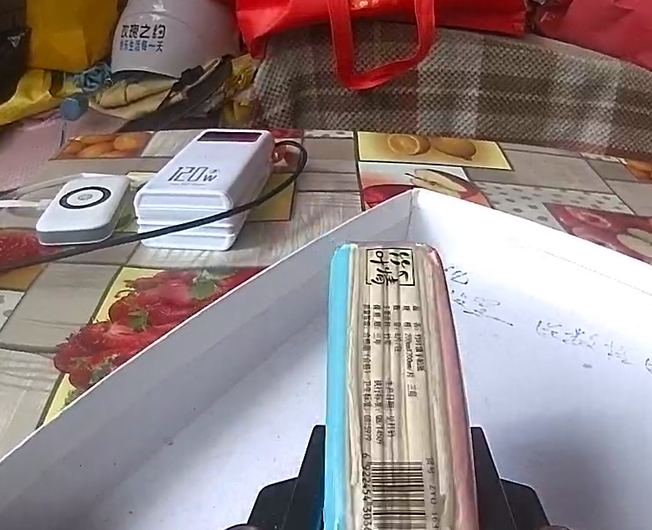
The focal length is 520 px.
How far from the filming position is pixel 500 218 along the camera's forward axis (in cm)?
29.1

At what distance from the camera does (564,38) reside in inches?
25.95

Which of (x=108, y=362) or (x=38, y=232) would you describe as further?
(x=38, y=232)

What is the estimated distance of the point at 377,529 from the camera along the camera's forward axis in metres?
0.073

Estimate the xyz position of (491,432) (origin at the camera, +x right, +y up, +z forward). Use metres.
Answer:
(0.067, -0.068, 0.195)

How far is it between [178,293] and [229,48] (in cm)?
57.6

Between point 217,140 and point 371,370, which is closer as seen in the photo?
point 371,370

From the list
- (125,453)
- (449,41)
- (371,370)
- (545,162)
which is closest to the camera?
(371,370)

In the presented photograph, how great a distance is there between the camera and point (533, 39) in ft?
2.126

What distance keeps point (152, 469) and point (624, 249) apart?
0.356 meters

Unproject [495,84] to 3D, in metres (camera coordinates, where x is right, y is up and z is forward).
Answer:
(0.218, 0.246, 0.632)

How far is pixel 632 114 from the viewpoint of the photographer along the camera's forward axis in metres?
0.608

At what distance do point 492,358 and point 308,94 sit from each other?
1.680ft

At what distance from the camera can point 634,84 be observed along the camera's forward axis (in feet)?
1.932

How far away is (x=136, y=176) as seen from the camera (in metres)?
0.430

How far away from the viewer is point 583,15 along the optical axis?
611 millimetres

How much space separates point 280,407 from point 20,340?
150mm

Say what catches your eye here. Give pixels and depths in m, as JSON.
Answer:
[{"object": "white shallow box", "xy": [609, 409], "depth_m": 0.206}]
